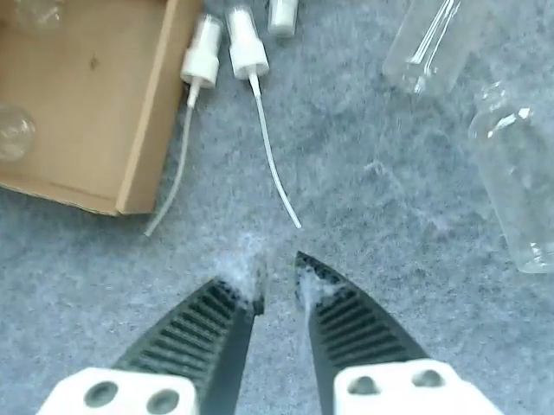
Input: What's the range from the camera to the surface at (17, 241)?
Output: 281 millimetres
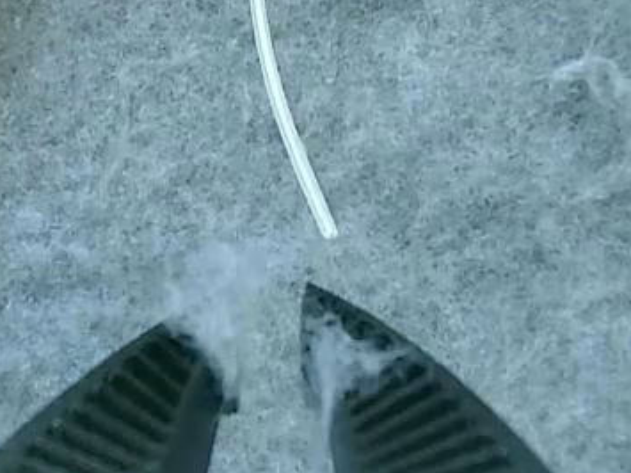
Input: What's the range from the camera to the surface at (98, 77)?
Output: 169 millimetres
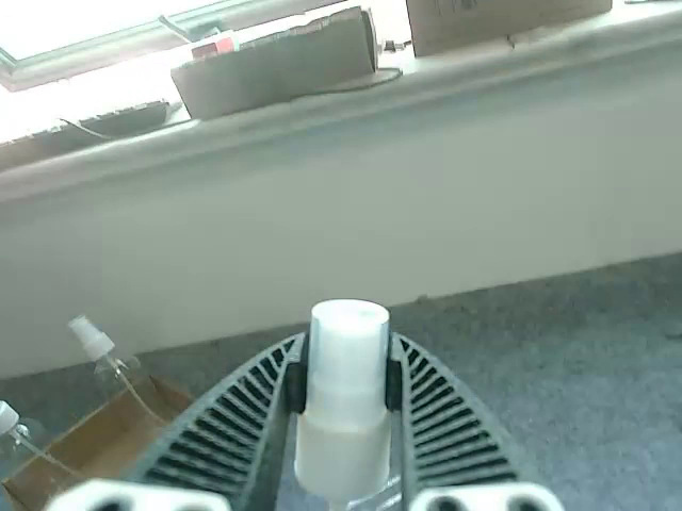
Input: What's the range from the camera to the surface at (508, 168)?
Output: 487 millimetres
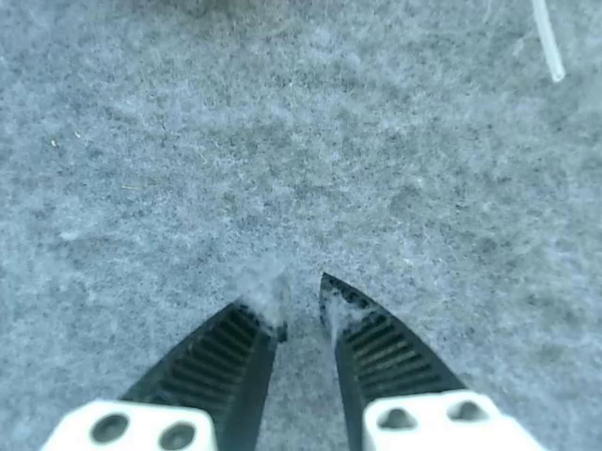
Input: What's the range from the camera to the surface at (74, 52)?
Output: 144 millimetres
